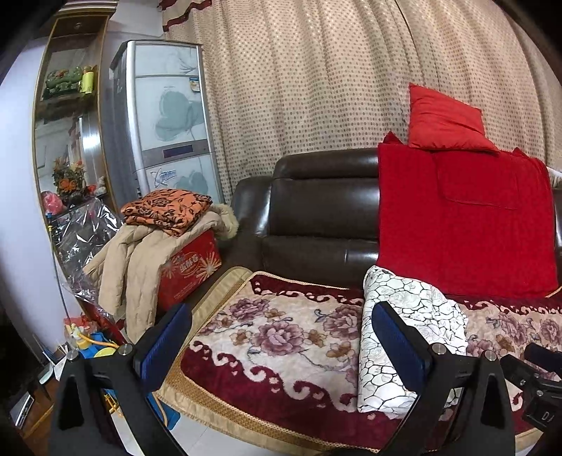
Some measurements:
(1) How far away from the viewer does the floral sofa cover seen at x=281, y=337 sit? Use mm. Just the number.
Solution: 520
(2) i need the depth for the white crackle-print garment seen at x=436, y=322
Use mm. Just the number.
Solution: 346
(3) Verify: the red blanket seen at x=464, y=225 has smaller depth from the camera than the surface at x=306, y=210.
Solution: Yes.
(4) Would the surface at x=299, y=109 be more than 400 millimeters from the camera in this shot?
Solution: Yes.
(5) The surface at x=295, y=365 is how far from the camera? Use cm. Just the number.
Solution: 42.6
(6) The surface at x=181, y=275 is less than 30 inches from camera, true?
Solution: Yes.
